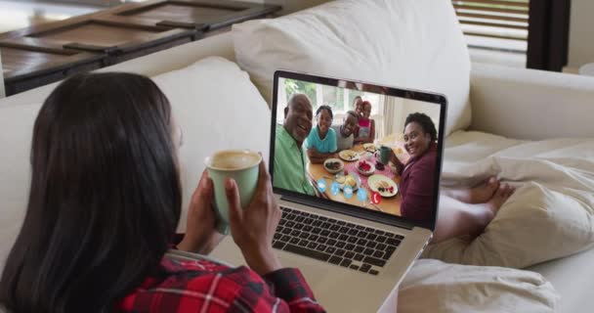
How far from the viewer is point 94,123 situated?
2.60 ft

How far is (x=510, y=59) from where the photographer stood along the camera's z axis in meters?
3.23

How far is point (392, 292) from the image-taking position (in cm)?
115

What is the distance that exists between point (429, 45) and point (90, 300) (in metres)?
1.50

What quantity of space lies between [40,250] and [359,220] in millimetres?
650

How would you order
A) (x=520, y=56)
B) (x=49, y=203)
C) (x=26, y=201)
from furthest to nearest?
(x=520, y=56) → (x=26, y=201) → (x=49, y=203)

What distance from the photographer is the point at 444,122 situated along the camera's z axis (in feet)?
4.08

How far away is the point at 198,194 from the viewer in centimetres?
104

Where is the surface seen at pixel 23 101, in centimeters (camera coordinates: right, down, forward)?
(-50, -10, 138)

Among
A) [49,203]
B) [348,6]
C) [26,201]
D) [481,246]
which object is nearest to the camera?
[49,203]

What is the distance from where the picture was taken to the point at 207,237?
106 centimetres

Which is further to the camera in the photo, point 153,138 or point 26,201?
point 26,201

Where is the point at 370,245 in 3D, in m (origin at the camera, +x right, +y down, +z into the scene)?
(0.12, 0.15, 1.26)

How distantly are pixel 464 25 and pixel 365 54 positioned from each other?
1508mm

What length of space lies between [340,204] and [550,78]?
1131 mm

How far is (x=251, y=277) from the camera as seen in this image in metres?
0.84

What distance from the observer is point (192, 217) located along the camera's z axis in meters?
1.06

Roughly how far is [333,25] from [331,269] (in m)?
0.86

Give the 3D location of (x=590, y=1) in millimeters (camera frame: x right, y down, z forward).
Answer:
(1152, -608, 2973)

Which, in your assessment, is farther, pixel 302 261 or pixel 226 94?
pixel 226 94

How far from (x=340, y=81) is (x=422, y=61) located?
0.79 meters

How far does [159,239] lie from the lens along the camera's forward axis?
0.84 m

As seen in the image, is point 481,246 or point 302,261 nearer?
point 302,261
